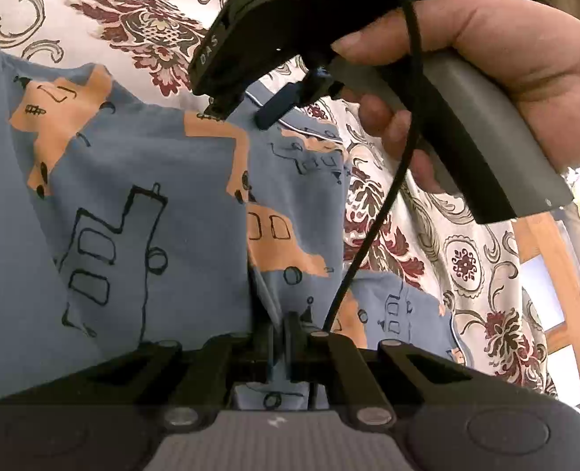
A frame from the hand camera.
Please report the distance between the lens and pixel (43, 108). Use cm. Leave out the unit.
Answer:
11.6
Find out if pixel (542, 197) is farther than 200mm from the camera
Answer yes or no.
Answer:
No.
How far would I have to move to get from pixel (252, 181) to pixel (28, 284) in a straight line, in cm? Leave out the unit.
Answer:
14.9
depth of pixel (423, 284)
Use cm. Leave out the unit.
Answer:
32.8
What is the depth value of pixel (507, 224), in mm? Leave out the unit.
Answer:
416
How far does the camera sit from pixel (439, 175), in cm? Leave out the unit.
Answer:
13.0
